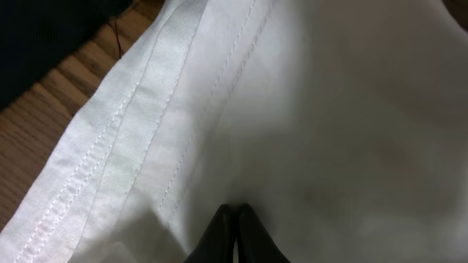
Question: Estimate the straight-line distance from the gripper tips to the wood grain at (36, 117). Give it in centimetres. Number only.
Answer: 9.3

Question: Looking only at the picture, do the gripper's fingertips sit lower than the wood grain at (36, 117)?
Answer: yes

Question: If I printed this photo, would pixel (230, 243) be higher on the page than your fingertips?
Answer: no

